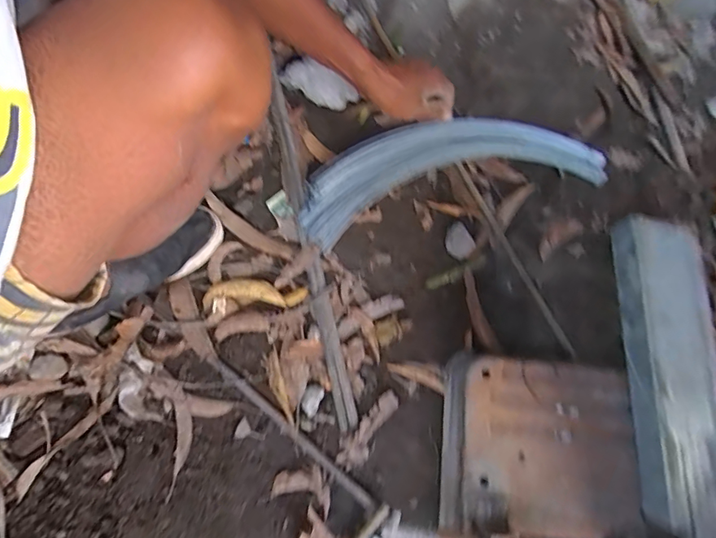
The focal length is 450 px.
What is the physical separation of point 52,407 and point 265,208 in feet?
1.169

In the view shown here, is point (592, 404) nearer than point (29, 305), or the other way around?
point (29, 305)

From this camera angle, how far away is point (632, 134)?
68.8 cm

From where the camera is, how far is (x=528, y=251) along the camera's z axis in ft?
2.051

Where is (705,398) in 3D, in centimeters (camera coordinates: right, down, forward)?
(34.5, 12.8, 45.5)

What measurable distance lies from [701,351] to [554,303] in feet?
0.543

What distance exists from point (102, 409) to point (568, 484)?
20.47 inches

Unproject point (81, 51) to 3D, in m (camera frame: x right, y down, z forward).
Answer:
(-0.162, -0.127, 0.261)

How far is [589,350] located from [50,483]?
2.149 ft

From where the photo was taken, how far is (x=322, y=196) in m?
0.606

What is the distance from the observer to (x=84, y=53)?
0.853ft

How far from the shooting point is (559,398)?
49.6 cm

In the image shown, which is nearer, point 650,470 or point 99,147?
point 99,147

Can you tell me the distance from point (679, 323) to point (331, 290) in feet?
1.290

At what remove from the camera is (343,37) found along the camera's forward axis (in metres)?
0.479

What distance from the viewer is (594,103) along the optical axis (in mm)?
713

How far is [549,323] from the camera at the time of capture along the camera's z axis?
57.1 centimetres

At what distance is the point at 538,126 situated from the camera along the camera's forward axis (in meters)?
0.667

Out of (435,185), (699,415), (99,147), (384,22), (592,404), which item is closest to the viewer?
(99,147)

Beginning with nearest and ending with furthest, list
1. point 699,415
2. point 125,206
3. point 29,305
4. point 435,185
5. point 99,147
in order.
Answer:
point 99,147 < point 125,206 < point 29,305 < point 699,415 < point 435,185

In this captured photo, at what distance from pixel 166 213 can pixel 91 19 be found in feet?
0.486

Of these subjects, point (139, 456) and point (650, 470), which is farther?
point (139, 456)

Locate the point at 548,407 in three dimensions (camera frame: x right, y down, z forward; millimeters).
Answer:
(205, 149, 494)
